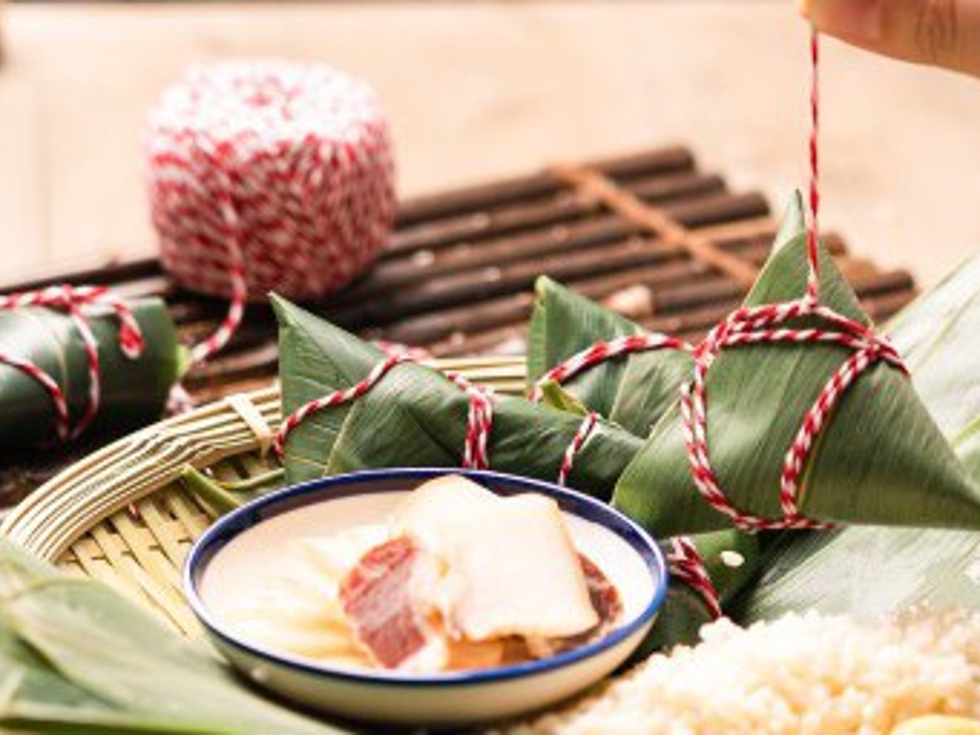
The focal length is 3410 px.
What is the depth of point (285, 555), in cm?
80.8
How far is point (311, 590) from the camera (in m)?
0.783
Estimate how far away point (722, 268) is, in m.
1.111
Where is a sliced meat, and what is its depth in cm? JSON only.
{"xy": [383, 604], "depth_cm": 77.0}
